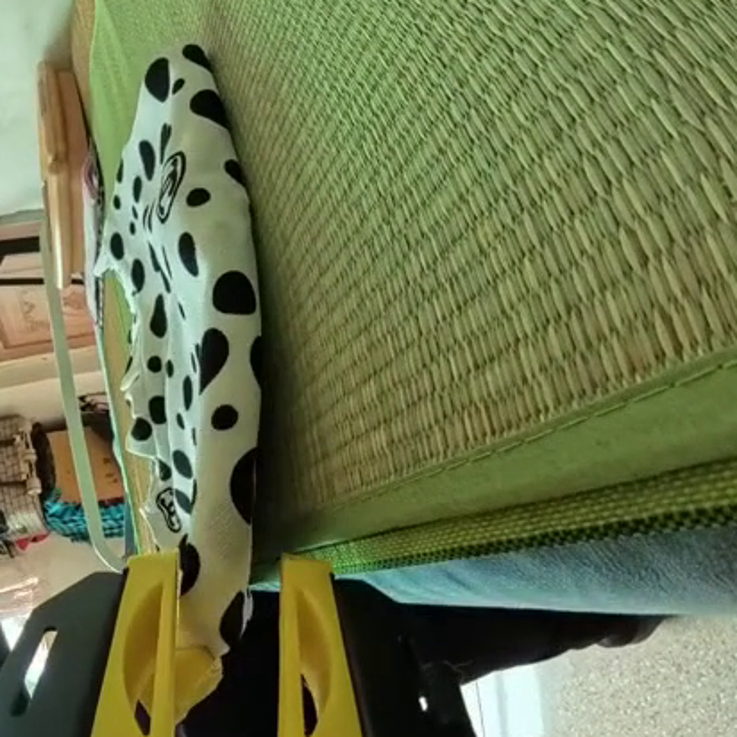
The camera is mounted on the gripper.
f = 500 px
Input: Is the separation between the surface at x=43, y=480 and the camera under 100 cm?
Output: nope
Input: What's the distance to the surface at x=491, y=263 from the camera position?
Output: roughly 11.2 cm
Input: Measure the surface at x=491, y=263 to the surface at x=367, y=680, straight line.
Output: roughly 8.7 cm
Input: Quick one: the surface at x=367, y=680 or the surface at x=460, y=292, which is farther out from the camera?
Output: the surface at x=460, y=292
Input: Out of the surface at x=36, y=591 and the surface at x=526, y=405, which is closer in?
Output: the surface at x=526, y=405
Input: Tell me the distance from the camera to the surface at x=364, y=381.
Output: roughly 15.3 cm
